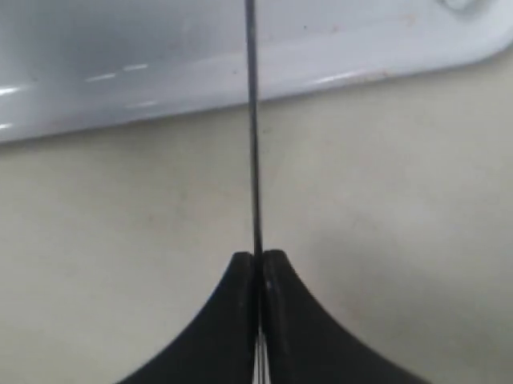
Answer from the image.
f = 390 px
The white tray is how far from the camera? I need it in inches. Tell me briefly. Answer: Maybe 6.2in.
